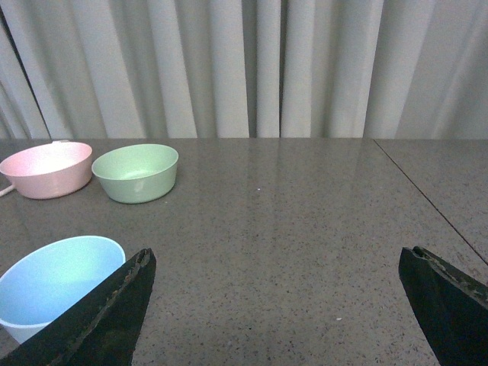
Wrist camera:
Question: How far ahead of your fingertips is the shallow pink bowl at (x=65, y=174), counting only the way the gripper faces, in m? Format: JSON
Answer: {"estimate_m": 0.283}

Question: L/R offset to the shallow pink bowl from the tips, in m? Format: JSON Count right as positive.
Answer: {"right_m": -0.250}

